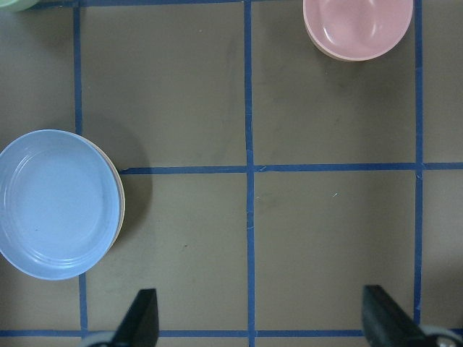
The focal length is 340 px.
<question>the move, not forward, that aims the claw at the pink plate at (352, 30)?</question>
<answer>The gripper is lined up with the pink plate once it moves 15.1 centimetres right and 21.9 centimetres up.</answer>
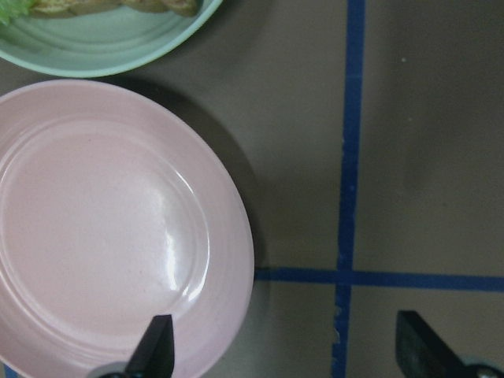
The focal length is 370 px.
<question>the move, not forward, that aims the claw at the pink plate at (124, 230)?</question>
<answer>The gripper is lined up with the pink plate once it moves 9.7 centimetres left and 2.3 centimetres up.</answer>
